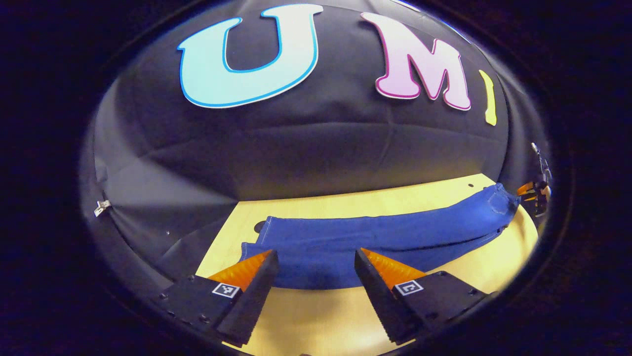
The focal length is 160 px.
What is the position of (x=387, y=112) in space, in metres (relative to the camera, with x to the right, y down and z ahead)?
(0.163, -0.174, 0.300)

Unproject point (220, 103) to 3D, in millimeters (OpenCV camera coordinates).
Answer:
(-201, -186, 250)

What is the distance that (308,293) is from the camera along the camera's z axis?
8.62 inches

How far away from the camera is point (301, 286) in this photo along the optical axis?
23.3cm

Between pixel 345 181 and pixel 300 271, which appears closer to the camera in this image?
pixel 300 271

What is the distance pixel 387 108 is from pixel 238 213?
0.544 meters

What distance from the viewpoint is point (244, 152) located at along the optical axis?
14.12 inches

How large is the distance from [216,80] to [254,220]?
0.431 meters

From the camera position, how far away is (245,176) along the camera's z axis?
0.418 meters

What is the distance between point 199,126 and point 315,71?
0.994ft

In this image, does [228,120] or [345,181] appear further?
[345,181]

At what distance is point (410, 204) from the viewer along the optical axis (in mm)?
411

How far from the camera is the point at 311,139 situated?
0.347 metres

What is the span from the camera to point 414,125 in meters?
0.317

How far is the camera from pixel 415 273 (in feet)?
0.271

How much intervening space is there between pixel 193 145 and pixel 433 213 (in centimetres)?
68.4

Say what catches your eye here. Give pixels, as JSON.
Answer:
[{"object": "wooden table", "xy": [316, 316]}]

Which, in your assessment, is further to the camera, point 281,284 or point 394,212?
point 394,212
